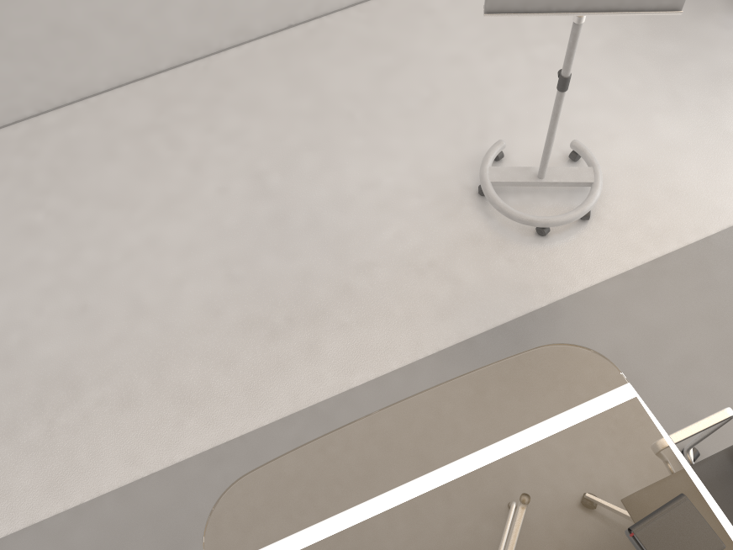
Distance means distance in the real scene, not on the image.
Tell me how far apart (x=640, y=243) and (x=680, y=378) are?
0.64 metres

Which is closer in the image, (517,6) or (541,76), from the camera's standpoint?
(517,6)

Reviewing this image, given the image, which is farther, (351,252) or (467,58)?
(467,58)

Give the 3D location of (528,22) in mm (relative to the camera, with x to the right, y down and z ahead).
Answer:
(871, -1361, 4028)

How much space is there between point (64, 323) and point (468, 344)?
1.76m

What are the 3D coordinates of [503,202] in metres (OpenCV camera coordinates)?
(0.61, -0.32, 3.31)

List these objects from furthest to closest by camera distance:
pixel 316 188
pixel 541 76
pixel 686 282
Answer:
pixel 541 76 > pixel 316 188 > pixel 686 282

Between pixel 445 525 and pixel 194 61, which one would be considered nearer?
pixel 445 525

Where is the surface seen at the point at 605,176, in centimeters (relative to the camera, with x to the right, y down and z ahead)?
(111, -46, 349)

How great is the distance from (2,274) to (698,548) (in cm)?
301

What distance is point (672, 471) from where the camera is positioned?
2.09m

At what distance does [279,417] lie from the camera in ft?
9.80

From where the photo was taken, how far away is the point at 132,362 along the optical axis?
3.14m

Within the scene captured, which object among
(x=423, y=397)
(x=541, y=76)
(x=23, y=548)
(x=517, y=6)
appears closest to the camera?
(x=423, y=397)

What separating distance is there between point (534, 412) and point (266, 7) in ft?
8.96

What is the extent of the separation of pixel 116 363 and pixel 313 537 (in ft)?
4.82

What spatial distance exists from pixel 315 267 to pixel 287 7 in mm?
1572

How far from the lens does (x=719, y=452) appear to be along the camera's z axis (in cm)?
240

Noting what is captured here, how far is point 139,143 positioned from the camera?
3752mm

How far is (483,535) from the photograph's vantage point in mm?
2028

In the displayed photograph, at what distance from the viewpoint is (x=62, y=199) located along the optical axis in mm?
3599

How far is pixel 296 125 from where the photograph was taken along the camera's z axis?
12.3 feet

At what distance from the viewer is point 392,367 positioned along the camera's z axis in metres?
3.07
